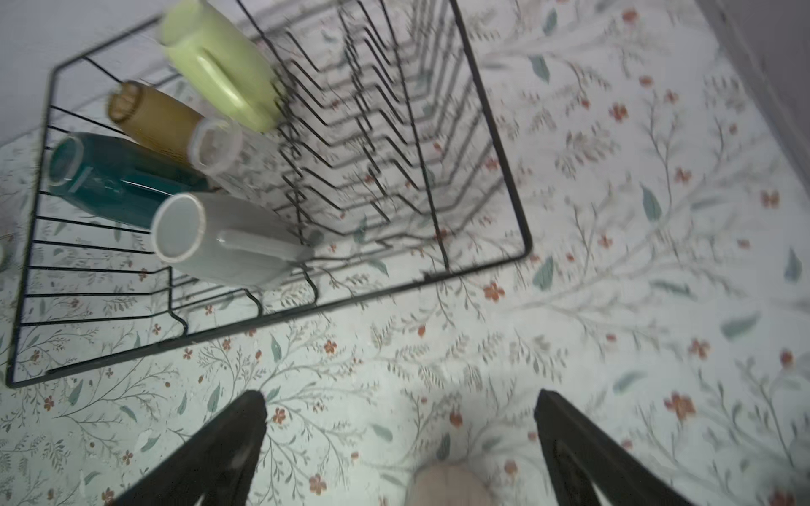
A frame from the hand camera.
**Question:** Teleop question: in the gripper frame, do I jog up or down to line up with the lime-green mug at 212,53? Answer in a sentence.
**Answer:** In the end effector's frame, pointing straight at the lime-green mug at 212,53 requires the gripper to move up.

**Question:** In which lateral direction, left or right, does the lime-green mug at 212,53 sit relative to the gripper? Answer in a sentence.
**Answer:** With respect to the fingers, the lime-green mug at 212,53 is located on the left.

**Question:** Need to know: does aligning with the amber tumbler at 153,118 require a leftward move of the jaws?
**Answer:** Yes

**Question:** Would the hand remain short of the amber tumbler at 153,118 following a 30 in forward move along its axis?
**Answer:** No

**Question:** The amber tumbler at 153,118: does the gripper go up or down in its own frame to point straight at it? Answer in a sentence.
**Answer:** To aim directly at the amber tumbler at 153,118, the end effector must shift, in its own frame, up.

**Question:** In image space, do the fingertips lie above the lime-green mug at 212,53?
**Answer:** No.

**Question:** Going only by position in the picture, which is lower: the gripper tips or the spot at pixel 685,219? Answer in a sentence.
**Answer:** The gripper tips are lower in the picture.

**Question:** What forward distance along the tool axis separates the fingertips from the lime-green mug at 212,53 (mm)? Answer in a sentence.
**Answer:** The gripper's remaining advance to be level with the lime-green mug at 212,53 is 261 mm.

